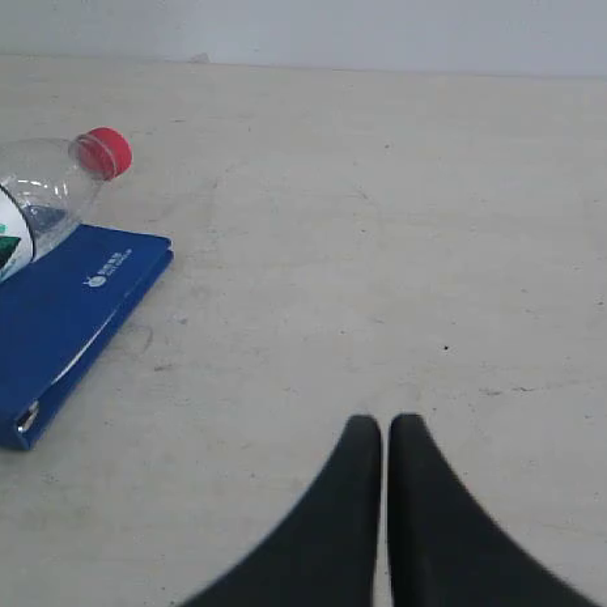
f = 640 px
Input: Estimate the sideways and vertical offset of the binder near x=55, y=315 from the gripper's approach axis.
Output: Left: 17.5 cm, then down: 6.2 cm
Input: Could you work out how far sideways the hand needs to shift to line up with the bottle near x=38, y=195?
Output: Left: 19.2 cm
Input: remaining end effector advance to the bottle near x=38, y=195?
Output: 25.4 cm
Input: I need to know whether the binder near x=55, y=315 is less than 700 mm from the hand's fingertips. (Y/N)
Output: Y
